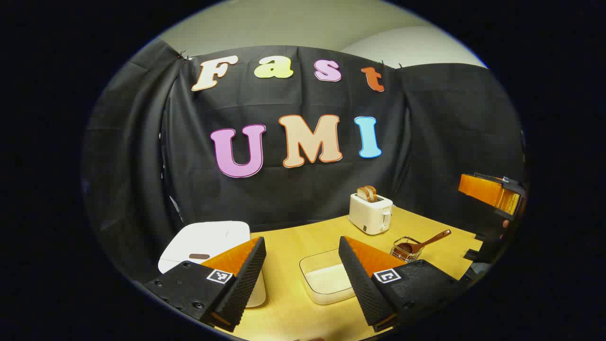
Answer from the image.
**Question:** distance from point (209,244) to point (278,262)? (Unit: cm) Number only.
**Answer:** 26.7

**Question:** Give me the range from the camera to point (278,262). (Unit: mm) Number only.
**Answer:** 433

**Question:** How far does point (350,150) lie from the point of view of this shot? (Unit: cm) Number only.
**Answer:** 79.5

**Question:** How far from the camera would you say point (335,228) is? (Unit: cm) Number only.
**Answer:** 65.3

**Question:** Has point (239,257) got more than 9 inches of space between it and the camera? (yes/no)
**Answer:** No

